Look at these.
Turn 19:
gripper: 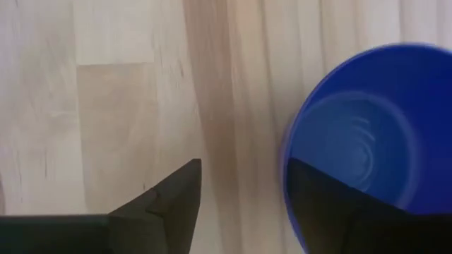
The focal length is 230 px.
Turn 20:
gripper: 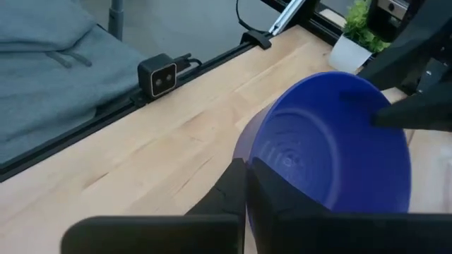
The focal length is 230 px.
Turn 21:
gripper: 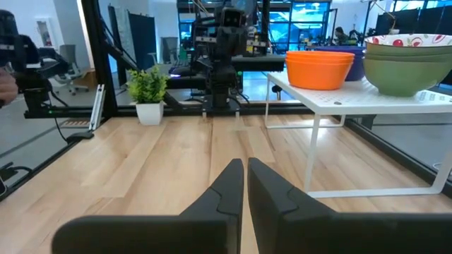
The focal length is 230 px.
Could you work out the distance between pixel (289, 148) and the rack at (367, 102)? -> ~227 millimetres.
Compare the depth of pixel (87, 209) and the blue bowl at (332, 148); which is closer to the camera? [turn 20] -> The blue bowl at (332, 148).
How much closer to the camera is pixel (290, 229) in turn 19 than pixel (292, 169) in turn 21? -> 300 millimetres.
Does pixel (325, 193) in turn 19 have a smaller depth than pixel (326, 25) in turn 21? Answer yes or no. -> Yes.
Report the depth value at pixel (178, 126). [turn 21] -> ~657 millimetres.
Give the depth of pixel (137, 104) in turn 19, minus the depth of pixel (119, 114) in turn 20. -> -162 millimetres.
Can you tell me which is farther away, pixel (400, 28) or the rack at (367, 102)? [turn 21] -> Pixel (400, 28).
